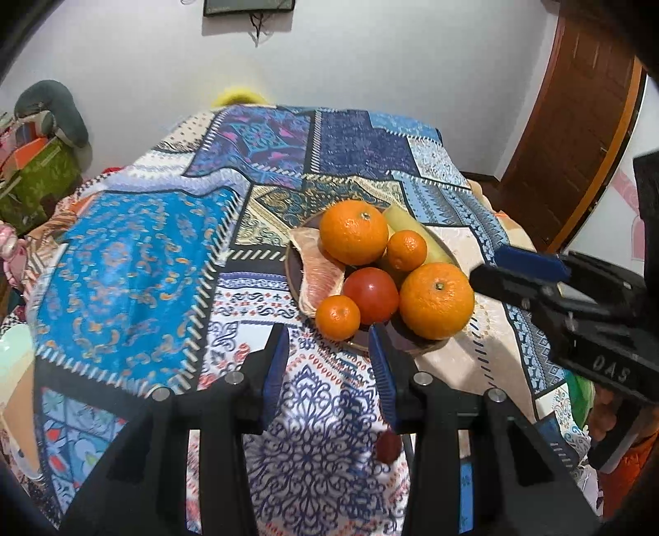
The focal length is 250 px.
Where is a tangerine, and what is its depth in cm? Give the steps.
Pixel: (353, 227)
Edges: (320, 232), (388, 232)
Size in pixels = 388 - 320 = 68 px
Physical size ≈ 6.0 cm
Depth = focal length * physical size / size in pixels = 250 * 6.0 / 68 = 22.1 cm
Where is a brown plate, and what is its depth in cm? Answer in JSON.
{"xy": [403, 339], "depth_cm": 20.9}
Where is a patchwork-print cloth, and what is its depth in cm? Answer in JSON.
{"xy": [179, 239], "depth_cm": 24.1}
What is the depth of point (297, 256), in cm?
24.3
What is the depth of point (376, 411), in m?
0.17
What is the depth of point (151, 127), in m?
0.89
